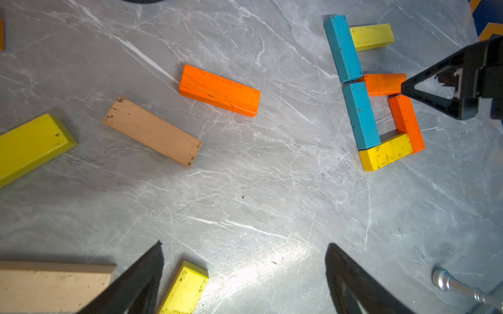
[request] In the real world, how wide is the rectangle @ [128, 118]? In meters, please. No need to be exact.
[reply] 0.03 meters
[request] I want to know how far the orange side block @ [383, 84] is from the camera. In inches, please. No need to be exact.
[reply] 11 inches
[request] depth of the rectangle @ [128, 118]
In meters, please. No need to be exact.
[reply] 0.17 meters
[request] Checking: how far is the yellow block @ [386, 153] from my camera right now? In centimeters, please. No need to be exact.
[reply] 25 centimeters
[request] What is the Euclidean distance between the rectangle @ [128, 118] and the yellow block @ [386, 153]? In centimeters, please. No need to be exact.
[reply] 33 centimeters
